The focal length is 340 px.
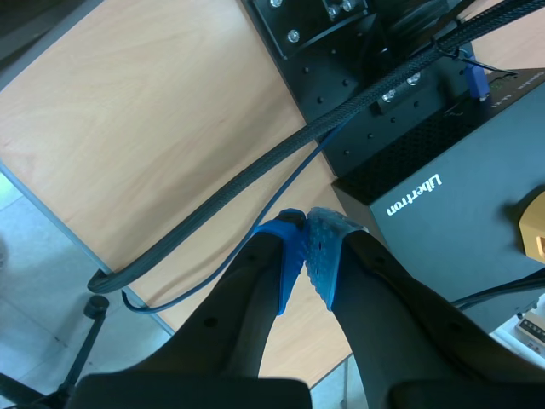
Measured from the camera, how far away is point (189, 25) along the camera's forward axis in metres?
0.274

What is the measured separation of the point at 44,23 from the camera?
250 mm

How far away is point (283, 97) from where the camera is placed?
0.314 metres

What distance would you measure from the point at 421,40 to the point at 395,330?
26.1cm

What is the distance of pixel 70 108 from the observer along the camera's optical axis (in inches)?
10.60

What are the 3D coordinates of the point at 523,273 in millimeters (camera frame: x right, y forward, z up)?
(280, 374, -70)

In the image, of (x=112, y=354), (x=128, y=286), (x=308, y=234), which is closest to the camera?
(x=308, y=234)

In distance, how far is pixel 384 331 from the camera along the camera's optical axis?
0.265ft

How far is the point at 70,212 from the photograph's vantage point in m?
0.294

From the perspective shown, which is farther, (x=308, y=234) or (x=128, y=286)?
(x=128, y=286)

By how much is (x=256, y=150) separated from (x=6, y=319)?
1136 millimetres

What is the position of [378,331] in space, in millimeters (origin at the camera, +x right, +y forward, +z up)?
(26, 84, -30)

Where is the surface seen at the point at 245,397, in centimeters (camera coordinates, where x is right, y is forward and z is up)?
(-0.4, 4.4, -2.4)

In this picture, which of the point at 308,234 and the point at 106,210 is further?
the point at 106,210

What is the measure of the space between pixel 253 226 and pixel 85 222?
0.155 meters

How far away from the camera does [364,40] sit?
0.293m

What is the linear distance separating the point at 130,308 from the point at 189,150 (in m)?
0.175

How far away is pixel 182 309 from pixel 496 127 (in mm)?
351

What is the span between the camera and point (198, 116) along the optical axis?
0.980ft

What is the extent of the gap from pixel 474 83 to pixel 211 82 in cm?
25.1

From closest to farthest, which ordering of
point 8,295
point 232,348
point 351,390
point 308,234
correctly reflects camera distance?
point 232,348 → point 308,234 → point 8,295 → point 351,390

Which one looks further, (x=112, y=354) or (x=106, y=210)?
(x=112, y=354)

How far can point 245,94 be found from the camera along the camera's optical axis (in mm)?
304
